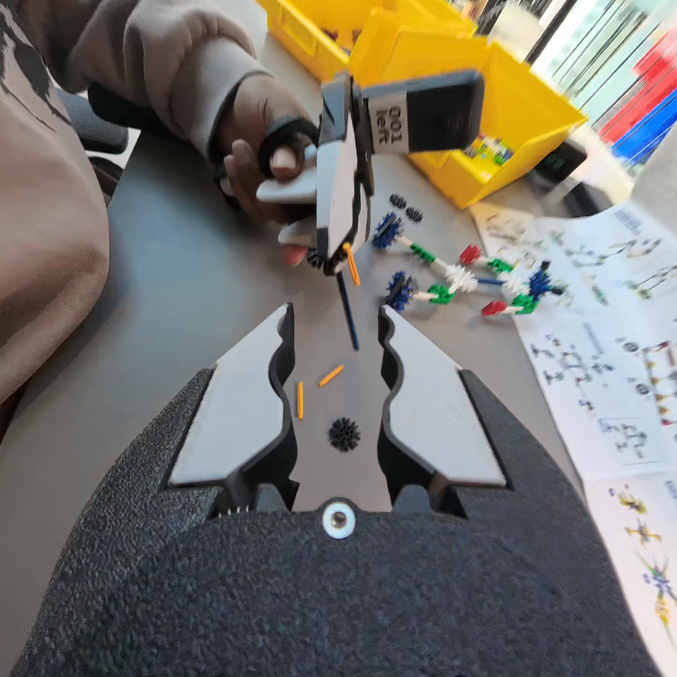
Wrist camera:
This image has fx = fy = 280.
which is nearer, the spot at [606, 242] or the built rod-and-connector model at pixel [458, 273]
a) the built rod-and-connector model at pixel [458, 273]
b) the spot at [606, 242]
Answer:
a)
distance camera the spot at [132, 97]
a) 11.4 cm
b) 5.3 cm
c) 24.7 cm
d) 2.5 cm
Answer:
c)
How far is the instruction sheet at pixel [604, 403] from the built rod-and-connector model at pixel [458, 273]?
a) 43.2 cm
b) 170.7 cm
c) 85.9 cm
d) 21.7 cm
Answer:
d)
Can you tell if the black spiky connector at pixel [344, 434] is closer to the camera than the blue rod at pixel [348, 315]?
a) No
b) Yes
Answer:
b)
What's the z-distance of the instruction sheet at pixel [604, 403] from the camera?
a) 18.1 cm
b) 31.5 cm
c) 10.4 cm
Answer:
b)
